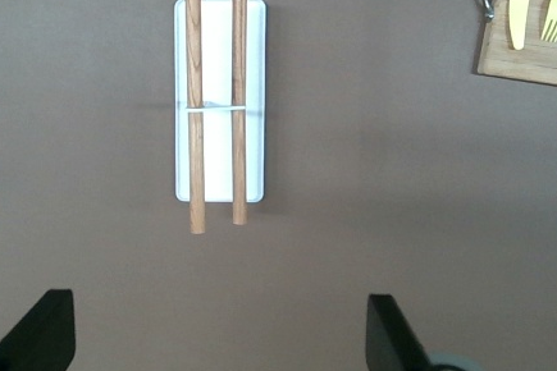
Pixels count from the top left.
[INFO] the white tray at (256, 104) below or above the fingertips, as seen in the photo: Above.
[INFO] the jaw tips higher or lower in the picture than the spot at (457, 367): Higher.
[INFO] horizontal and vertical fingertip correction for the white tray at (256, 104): 15 millimeters to the right, then 61 millimeters up.
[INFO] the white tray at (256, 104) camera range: 587 millimeters.
